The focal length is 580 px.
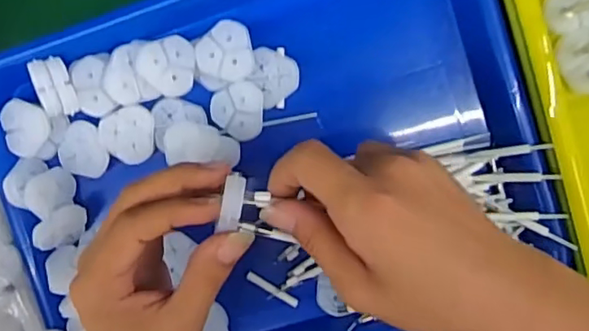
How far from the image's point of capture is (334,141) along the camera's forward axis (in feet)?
1.262

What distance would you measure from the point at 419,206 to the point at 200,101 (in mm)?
180

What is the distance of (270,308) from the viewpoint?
39.2 centimetres

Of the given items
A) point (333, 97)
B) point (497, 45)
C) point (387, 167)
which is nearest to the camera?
point (387, 167)

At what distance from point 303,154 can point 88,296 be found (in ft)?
0.419

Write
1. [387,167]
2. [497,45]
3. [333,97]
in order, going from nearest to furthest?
[387,167] < [497,45] < [333,97]

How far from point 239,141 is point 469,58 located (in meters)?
0.153

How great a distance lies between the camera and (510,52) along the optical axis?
1.148 ft

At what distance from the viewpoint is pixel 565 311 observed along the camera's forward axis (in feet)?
0.886

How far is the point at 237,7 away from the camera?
37.2 cm

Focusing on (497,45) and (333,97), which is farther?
(333,97)

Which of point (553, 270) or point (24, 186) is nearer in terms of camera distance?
point (553, 270)

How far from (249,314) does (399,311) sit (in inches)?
6.15

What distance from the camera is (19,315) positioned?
37.0cm

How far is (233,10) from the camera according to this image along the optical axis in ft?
1.225

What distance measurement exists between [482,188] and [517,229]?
0.033 metres

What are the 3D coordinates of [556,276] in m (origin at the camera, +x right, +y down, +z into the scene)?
(0.118, 0.050, 0.271)

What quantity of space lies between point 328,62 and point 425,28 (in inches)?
2.55

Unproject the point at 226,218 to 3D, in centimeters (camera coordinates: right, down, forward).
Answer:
(-3.4, 2.6, 28.6)

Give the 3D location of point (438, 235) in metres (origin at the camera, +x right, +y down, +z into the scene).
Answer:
(0.060, 0.029, 0.250)

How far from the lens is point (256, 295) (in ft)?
1.288

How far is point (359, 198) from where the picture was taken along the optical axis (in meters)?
0.249
